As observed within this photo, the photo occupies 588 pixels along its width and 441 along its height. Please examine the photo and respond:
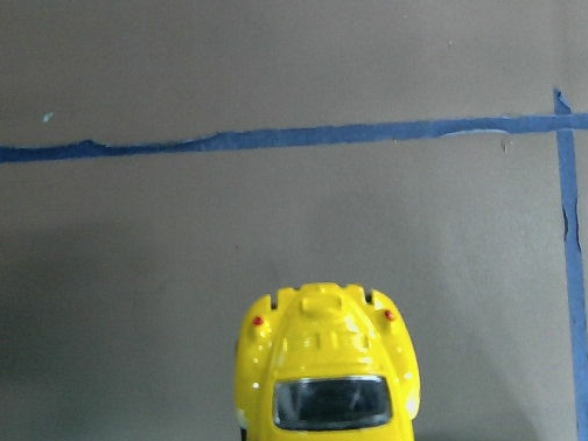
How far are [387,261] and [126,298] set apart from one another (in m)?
0.134

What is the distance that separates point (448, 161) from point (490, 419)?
0.142 m

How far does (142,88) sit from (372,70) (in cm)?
11.7

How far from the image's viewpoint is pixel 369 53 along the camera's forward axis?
0.279 m

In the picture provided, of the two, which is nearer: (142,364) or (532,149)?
(142,364)

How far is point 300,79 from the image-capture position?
27.4cm

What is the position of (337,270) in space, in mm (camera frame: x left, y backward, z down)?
(-23, -281, 26)

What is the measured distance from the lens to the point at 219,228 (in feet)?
0.886

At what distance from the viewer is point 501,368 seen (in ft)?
0.981

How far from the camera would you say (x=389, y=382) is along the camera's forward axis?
15.6 centimetres

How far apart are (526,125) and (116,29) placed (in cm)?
22.1

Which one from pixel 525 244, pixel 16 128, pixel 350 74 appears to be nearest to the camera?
pixel 16 128

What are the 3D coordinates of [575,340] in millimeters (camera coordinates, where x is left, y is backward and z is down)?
(-157, -306, 66)

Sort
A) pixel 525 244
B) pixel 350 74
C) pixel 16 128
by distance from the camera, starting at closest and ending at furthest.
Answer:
pixel 16 128
pixel 350 74
pixel 525 244

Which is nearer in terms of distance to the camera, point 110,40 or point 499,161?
point 110,40

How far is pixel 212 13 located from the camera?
0.265 metres

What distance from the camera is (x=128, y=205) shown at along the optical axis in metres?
0.262

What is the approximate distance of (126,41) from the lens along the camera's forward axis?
10.18 inches

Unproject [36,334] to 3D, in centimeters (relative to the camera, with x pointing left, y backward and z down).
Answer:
(12.3, -25.7, 5.4)

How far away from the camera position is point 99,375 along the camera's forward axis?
0.862ft

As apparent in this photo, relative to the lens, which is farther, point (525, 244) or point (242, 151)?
point (525, 244)

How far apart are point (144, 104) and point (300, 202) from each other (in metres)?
0.092

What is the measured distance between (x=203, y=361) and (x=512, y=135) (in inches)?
7.98
